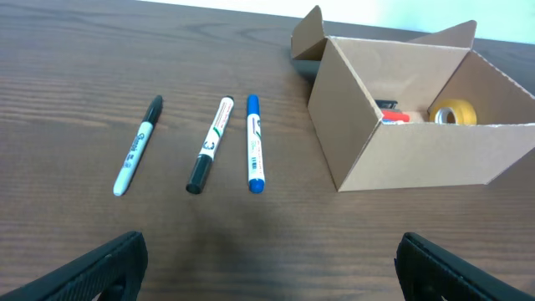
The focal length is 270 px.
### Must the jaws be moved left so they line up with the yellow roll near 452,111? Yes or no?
No

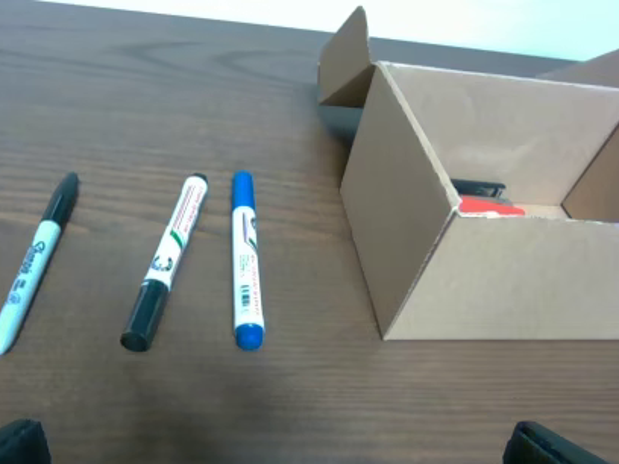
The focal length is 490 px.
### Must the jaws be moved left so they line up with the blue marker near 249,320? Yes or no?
Yes

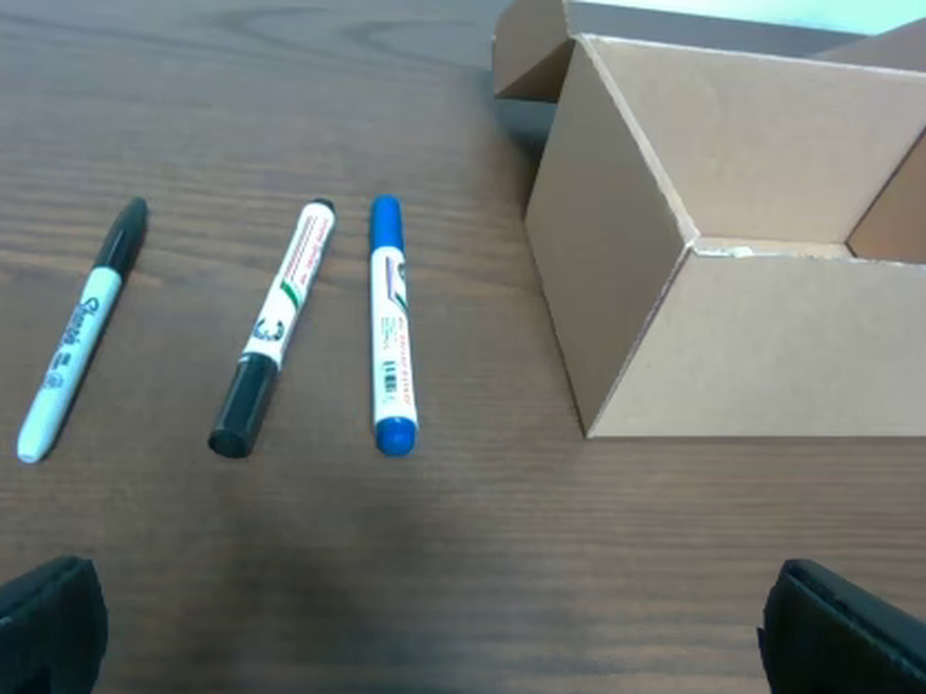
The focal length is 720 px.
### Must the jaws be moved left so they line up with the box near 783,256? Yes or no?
No

